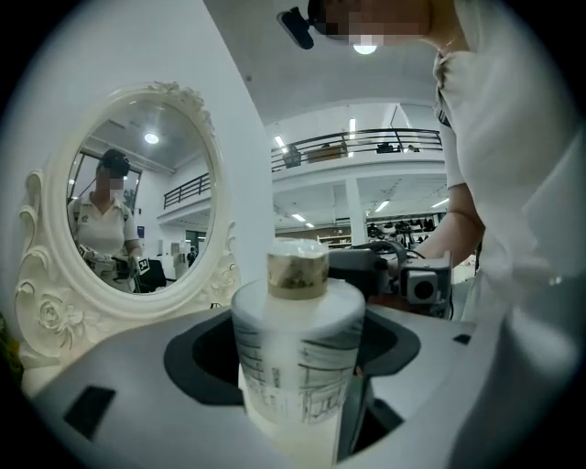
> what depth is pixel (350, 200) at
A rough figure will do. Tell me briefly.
About 2.5 m from the camera.
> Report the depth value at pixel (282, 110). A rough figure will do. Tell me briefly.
It's roughly 3.3 m from the lens.
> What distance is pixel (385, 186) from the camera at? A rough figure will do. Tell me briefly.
2.9 m or so.
